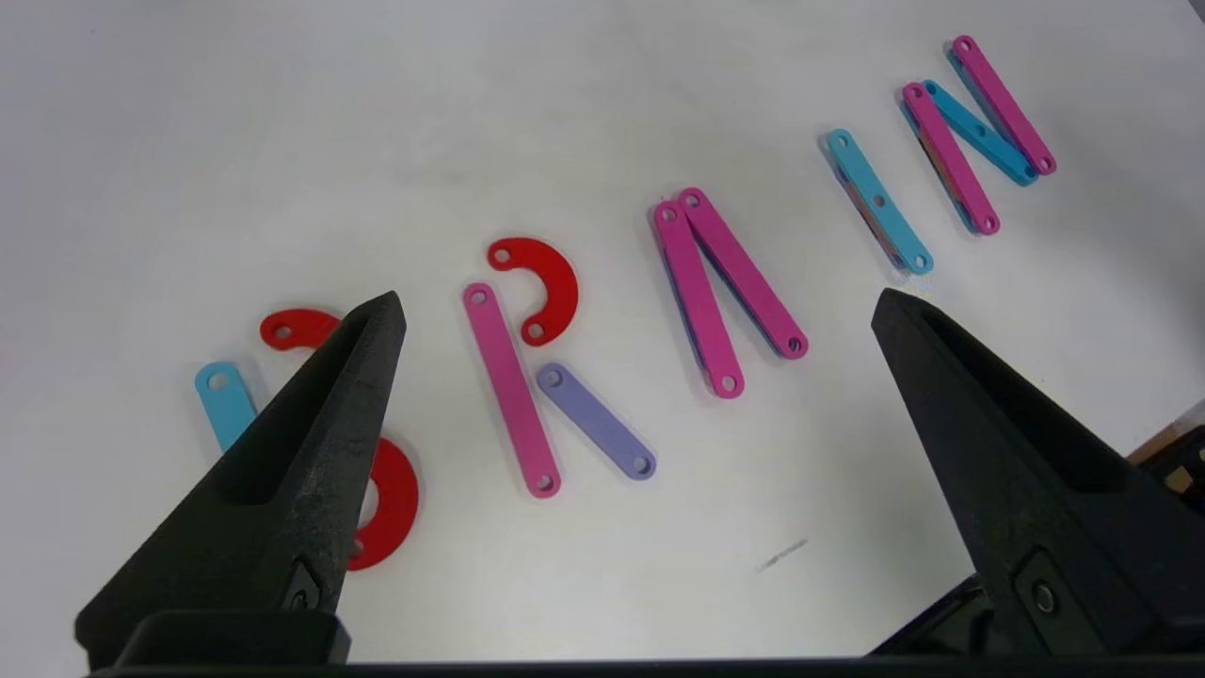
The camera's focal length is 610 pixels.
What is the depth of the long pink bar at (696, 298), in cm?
38.5
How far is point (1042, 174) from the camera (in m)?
0.468
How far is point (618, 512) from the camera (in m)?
0.344
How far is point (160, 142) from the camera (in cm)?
34.5
